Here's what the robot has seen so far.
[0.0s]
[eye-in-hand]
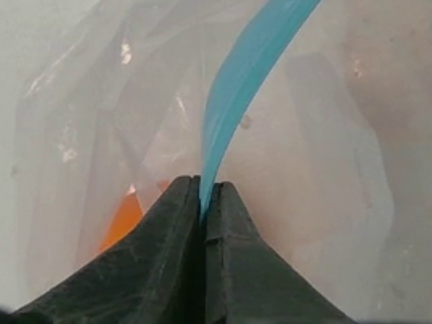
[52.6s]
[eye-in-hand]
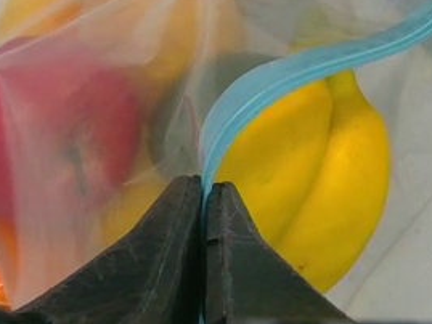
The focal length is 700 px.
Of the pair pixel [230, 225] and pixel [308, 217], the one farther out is pixel [308, 217].
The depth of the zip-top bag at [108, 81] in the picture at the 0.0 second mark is 37 centimetres.
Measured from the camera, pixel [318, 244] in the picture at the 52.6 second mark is 24 centimetres away.
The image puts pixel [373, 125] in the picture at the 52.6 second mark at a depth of 24 centimetres.
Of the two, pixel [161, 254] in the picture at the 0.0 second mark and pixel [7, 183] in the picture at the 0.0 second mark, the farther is pixel [7, 183] in the picture at the 0.0 second mark.
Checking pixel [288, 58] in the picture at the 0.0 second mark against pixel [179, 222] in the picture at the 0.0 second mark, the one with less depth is pixel [179, 222] in the picture at the 0.0 second mark.
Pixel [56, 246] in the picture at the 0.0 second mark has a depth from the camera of 39 centimetres.
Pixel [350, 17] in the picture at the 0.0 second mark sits 33 centimetres from the camera.
